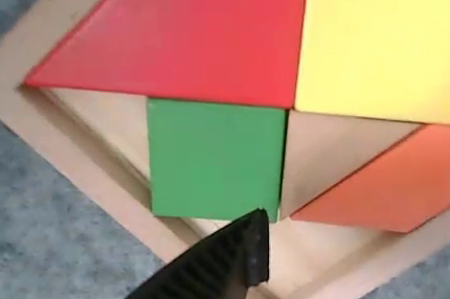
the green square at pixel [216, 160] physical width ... 3.9 cm
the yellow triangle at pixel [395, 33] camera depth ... 12.3 cm
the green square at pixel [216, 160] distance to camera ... 13.8 cm
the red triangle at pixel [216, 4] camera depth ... 12.0 cm
